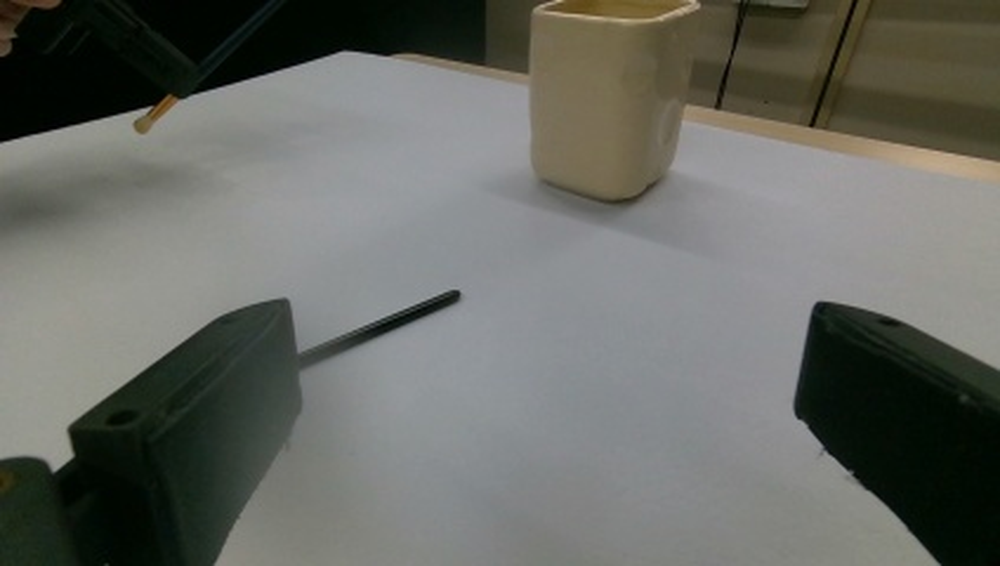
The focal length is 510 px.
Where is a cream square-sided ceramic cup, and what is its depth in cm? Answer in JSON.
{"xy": [612, 45], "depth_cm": 27.2}
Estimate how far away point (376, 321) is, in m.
0.245
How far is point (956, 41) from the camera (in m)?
1.093
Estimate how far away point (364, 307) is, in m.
0.258
